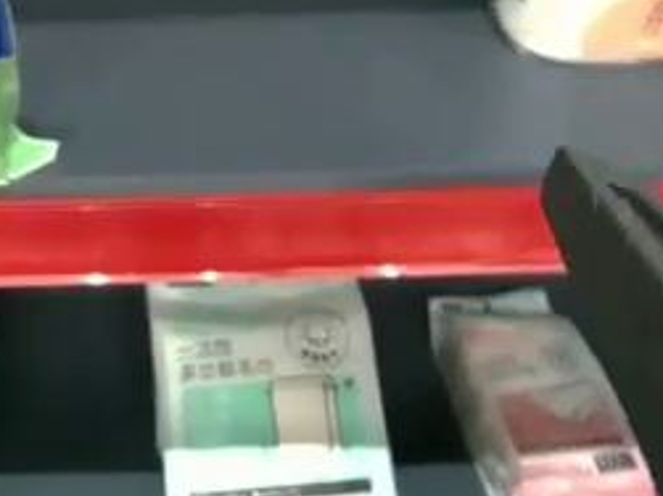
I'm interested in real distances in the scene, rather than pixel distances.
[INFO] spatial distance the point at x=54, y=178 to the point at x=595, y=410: 54.9 centimeters.
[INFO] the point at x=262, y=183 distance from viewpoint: 38.4 centimeters.
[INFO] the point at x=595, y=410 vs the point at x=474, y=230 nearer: The point at x=474, y=230.
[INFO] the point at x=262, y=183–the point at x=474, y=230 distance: 9.5 centimeters.
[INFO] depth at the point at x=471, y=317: 83.0 centimeters.
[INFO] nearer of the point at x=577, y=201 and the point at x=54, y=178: The point at x=577, y=201.
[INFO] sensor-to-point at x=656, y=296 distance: 10.9 centimeters.
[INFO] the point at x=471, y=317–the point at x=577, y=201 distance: 71.1 centimeters.
